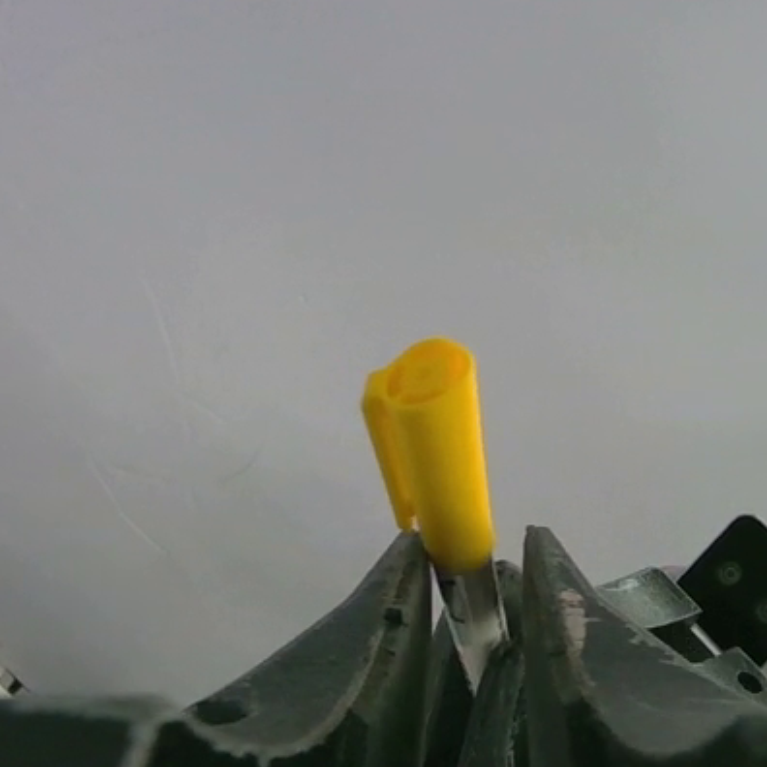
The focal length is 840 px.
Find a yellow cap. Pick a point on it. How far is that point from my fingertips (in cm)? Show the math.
Where the fingertips would meet: pixel (474, 543), depth ≈ 14.9 cm
Yellow cap: pixel (432, 444), depth ≈ 10.4 cm
Forward = object depth − fingertip depth = 10.4 − 14.9 = -4.5 cm
Right of the fingertips ≈ -0.5 cm
Down from the fingertips ≈ -1.8 cm
Total distance = √(forward² + right² + down²) = √((-4.5)² + (-0.5)² + (-1.8)²) = 4.9 cm
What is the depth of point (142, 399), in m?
0.686
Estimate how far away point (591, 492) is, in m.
0.759
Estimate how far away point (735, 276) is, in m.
0.721
